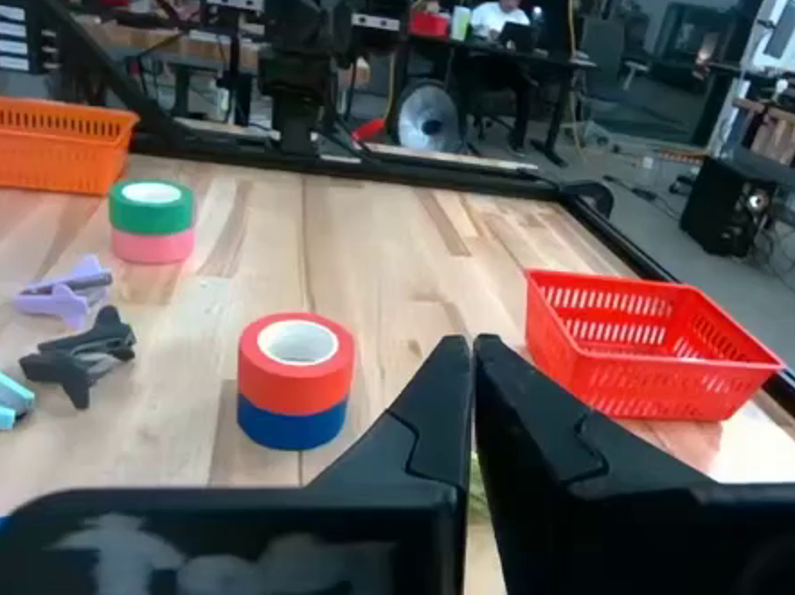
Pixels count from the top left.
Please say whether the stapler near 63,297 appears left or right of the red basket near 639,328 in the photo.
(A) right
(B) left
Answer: (B) left
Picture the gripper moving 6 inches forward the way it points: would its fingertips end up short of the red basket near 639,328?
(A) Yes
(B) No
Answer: (A) Yes
